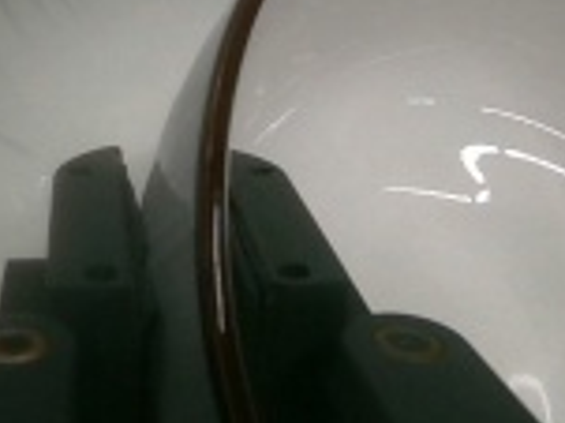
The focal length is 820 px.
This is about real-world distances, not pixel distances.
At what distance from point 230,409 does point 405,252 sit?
0.07 m

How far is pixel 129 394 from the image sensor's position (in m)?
0.07

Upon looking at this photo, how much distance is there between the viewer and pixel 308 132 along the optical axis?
13.0 cm

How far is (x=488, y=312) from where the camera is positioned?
0.14 m

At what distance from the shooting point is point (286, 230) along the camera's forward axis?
0.261 ft

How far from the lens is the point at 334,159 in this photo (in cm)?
13.1

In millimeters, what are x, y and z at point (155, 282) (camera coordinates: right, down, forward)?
(-13, 7, 81)

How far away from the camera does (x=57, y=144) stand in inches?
5.24

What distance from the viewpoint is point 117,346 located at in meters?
0.07

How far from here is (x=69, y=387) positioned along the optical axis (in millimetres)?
62

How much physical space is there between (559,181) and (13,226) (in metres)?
0.09

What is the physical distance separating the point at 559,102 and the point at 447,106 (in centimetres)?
1.6

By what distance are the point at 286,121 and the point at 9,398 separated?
0.08 m

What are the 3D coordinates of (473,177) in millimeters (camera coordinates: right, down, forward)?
(28, -5, 137)

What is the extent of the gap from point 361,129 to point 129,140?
0.04 m

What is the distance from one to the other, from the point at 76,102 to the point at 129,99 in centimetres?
1.1

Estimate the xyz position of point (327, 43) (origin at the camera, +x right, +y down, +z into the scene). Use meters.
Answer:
(0.006, -0.024, 0.120)

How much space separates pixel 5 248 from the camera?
12.2cm

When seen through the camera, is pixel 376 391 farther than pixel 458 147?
No

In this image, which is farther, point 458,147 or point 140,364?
point 458,147
